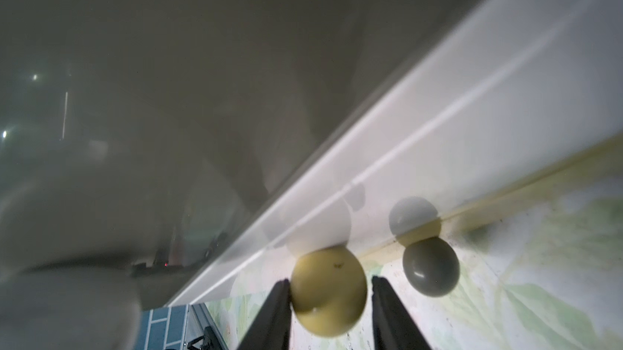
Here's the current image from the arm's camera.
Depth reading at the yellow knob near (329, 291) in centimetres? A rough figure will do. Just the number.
8
